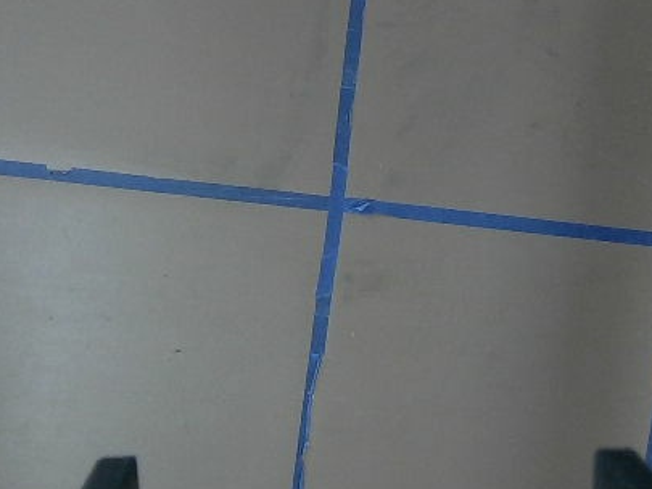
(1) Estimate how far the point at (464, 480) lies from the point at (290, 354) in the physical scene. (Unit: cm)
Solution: 14.6 cm
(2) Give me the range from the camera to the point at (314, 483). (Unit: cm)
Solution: 51.2 cm
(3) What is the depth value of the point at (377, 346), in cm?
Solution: 50.2 cm
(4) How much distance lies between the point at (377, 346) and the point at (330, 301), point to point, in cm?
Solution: 4.4 cm
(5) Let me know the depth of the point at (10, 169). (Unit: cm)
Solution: 47.4 cm
